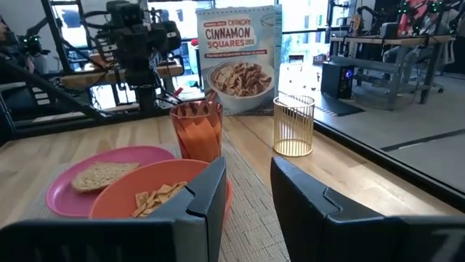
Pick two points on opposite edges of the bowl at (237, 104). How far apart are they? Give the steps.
True size ≈ 18.3 cm
Edge pixels: (211, 88), (273, 84)
Apparent size = sqrt((273 - 211)^2 + (88 - 84)^2) = 62 px
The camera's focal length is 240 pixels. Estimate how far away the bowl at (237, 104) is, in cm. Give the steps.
Depth = focal length * true size / apparent size = 240 * 18.3 / 62 = 70.8 cm
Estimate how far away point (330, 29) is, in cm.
354.1
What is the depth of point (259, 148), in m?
0.46
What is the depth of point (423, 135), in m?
2.25
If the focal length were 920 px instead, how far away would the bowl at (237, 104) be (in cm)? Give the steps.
Depth = focal length * true size / apparent size = 920 * 18.3 / 62 = 271.5 cm
